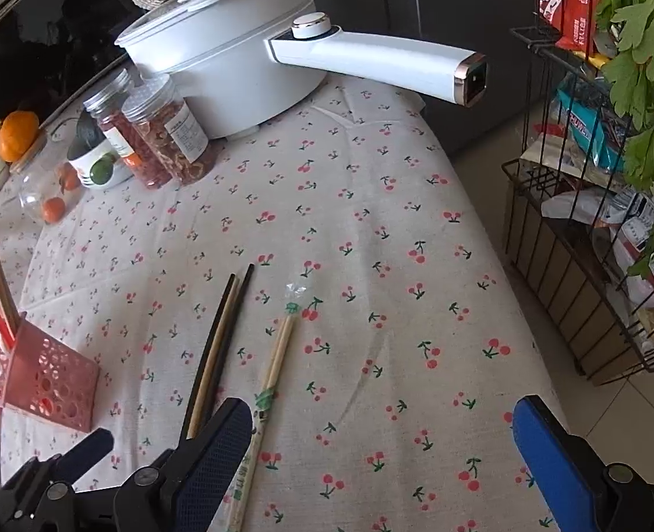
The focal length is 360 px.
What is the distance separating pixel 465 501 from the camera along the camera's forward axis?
0.499 ft

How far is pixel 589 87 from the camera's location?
0.689 feet

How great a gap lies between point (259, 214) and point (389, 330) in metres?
0.17

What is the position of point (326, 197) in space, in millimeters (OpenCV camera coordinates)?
(-1, -60, 308)

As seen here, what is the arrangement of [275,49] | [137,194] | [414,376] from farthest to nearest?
[137,194] → [275,49] → [414,376]

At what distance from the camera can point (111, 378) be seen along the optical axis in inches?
10.74

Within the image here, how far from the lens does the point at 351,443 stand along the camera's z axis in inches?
7.57

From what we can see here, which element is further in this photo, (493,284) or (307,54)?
(307,54)

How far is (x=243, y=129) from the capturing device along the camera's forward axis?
0.38 m

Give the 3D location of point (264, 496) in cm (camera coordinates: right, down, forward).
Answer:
(-4.4, 14.0, 18.8)

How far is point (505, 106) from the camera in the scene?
67.9 centimetres

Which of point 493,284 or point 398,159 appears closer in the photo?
point 493,284

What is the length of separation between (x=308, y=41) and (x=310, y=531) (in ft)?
1.20

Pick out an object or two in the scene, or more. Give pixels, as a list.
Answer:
- wire rack (557, 267)

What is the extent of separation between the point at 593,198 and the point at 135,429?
0.46 m

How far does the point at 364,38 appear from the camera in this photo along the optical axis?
254 mm

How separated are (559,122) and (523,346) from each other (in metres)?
0.31

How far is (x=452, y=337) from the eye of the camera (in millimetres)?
208
